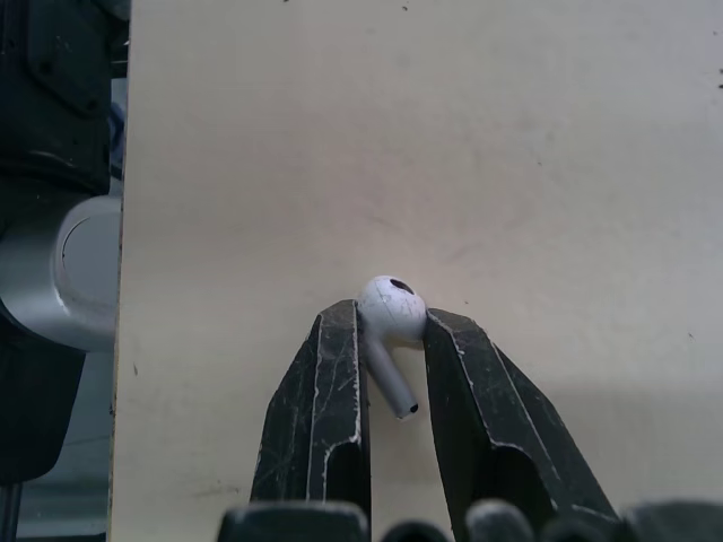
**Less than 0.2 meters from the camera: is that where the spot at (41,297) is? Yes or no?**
No

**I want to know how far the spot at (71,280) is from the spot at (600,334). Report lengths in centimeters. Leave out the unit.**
26.0

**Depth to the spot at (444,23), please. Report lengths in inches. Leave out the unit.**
4.8

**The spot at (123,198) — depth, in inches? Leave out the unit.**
4.4

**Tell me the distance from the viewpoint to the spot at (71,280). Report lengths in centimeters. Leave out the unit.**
24.5

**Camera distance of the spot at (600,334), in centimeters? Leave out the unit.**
10.9

